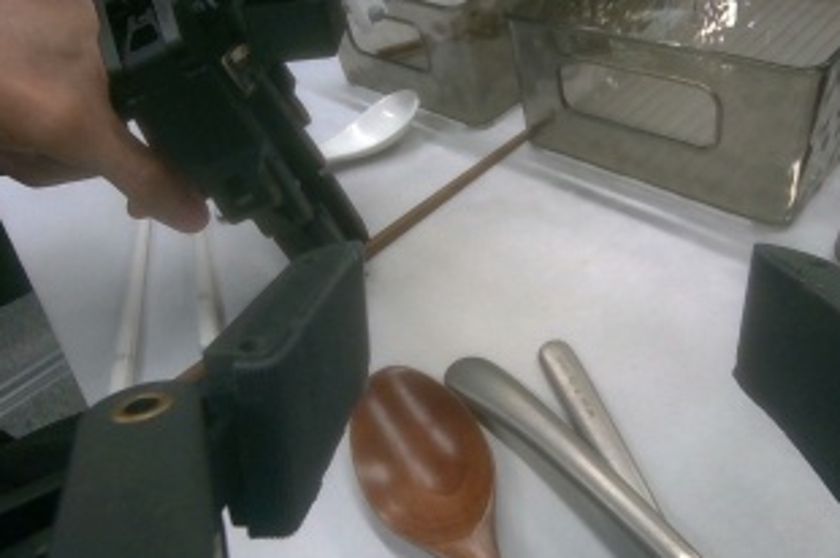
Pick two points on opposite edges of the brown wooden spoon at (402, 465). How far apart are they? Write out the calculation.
Physical size ≈ 4.3 cm
Edge pixels: (354, 467), (492, 462)
Size in pixels = √((492 - 354)² + (467 - 462)²) = 138 px
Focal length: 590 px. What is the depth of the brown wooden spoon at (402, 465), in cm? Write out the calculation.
Depth = focal length × physical size / size in pixels = 590 × 4.3 / 138 = 18.4 cm
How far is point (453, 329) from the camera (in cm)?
24.5
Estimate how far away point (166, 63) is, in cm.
18.1
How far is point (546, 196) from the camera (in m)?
0.30
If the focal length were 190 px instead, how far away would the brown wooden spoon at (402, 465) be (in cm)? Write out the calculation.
Depth = focal length × physical size / size in pixels = 190 × 4.3 / 138 = 5.9 cm
